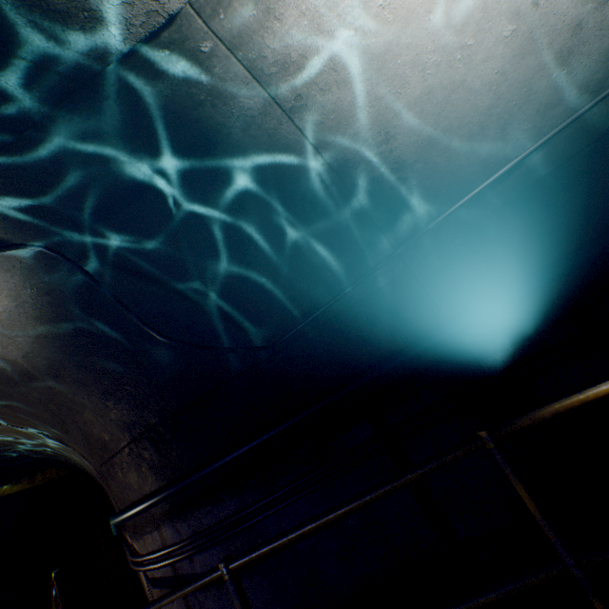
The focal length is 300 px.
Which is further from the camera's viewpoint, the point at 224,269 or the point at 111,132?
the point at 224,269

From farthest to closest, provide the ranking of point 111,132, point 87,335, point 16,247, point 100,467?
point 100,467, point 87,335, point 16,247, point 111,132

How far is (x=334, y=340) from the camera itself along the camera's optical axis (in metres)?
2.82

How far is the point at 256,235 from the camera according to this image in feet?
8.68

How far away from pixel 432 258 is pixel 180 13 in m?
2.34

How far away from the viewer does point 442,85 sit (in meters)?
2.14

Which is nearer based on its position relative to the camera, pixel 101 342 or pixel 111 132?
pixel 111 132

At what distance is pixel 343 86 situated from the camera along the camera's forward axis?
2139 millimetres

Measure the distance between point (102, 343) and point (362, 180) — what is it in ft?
9.08

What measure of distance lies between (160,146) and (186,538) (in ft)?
11.2

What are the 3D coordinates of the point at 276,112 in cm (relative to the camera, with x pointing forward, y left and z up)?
(220, 20, 138)

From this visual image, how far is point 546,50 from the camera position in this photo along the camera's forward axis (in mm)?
1998

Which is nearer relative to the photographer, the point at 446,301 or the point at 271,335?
the point at 446,301

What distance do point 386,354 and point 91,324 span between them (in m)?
2.67

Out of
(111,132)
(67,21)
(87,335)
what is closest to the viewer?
(67,21)

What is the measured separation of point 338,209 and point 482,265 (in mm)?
1263

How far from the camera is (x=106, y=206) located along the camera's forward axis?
2277mm

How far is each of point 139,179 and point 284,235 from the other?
3.83ft

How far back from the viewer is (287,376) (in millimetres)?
2900

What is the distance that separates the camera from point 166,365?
9.63 ft

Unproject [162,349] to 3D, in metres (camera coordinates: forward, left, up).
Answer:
(2.90, 1.36, -0.43)

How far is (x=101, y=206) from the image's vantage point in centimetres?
227

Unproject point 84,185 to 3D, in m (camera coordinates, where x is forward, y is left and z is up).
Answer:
(2.14, 1.55, 0.84)
